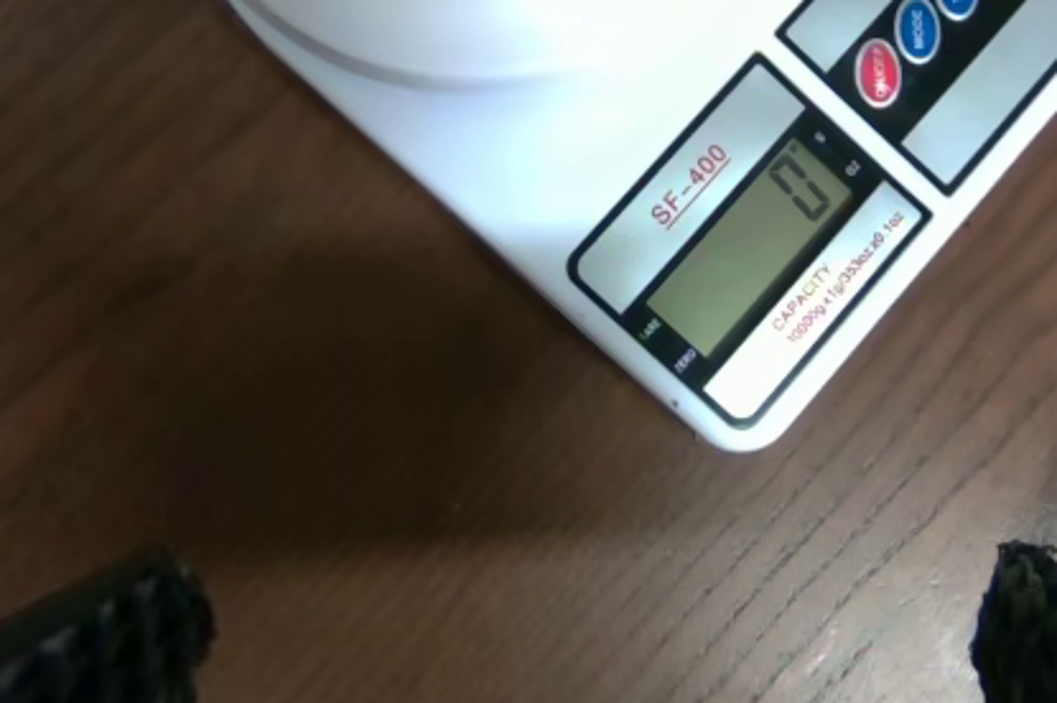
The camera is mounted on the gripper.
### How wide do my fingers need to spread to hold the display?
Probably around 1.9 centimetres.

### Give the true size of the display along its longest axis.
Roughly 5.0 centimetres at its longest.

